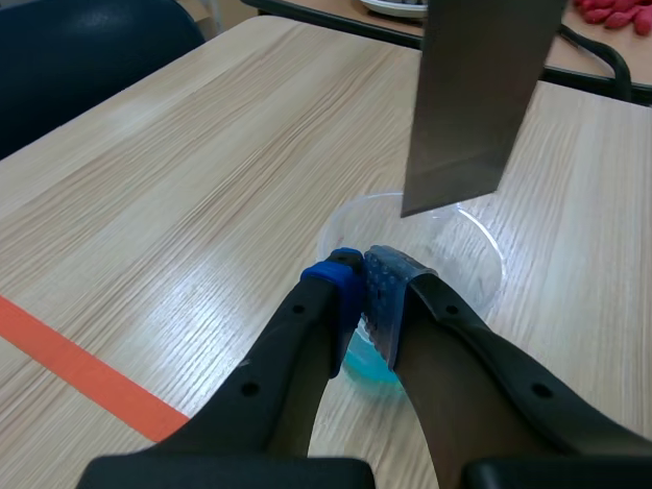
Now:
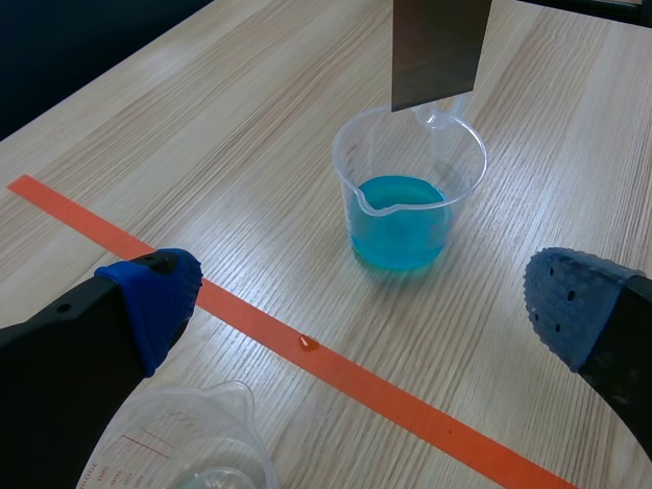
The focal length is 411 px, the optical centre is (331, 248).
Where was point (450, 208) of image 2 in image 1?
hidden
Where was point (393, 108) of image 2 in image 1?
[404, 213]
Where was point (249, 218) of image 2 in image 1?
[214, 313]
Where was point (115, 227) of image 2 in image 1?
[45, 326]
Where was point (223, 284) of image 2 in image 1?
[179, 404]
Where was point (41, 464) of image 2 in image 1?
on the gripper
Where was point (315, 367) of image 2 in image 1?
out of view
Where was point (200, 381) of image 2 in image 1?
out of view
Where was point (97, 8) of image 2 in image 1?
[48, 62]
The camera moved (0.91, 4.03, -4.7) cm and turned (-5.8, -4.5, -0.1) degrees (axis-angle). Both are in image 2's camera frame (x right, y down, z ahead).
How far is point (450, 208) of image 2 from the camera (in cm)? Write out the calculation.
Match in image 1: hidden, so can't triangulate
Estimated depth ≈ 24.2 cm
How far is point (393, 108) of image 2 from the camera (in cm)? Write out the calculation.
Match in image 1: (404, 213)
Lens distortion: small
Without the rotation = (404, 213) rotated by (5.8, 4.5, 0.1) degrees = (439, 170)
Disparity in y = 170 - 108 = 62 px
Pixels from centre = 170 - 248 = -78 px
Depth = (focal length * move down - pixels from centre * move ahead) / disparity = (411 * 4.03 - (-78) * (-4.7)) / 62 = (1656.33 - 366.6) / 62 = 1289.73 / 62 = 20.8 cm
